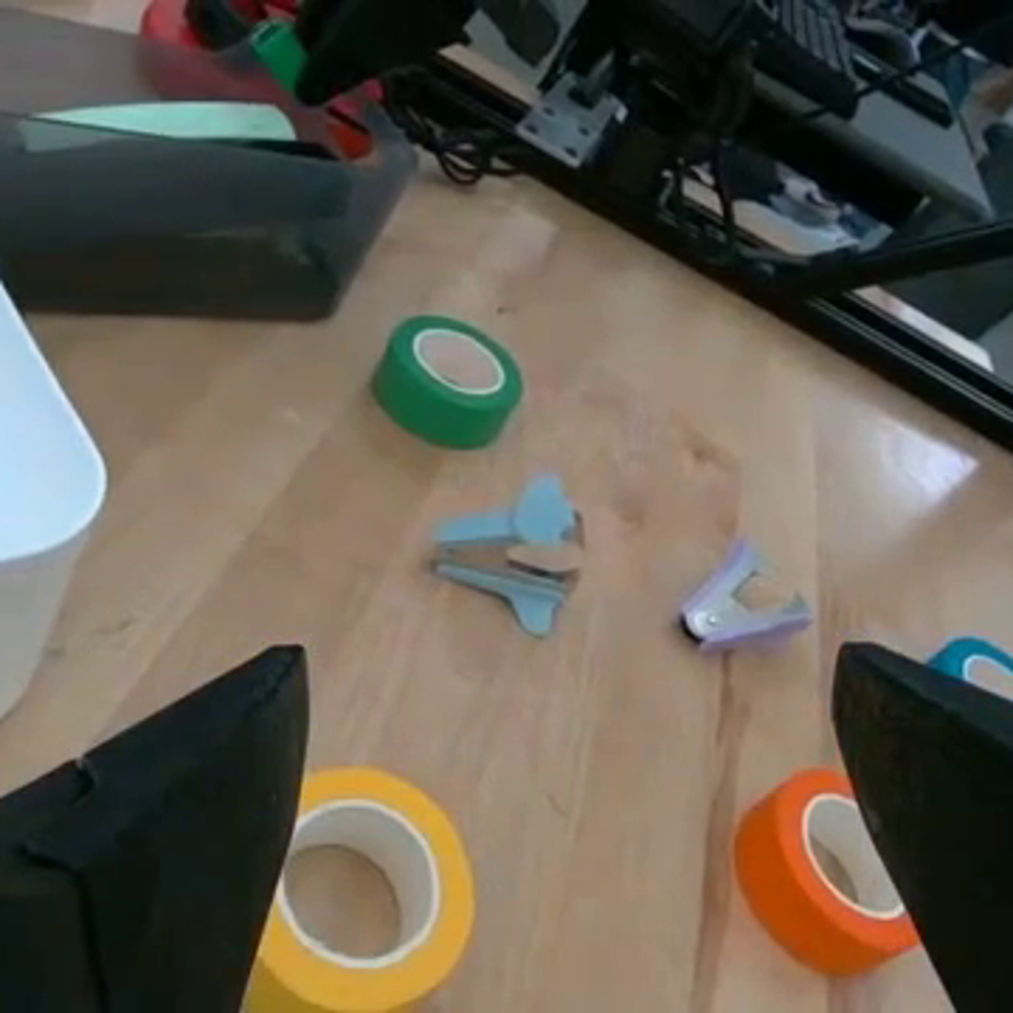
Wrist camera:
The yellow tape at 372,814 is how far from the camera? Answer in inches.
9.5

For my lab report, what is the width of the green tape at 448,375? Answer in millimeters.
59

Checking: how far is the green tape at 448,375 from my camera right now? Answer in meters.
0.389

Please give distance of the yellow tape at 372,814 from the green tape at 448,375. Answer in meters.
0.204

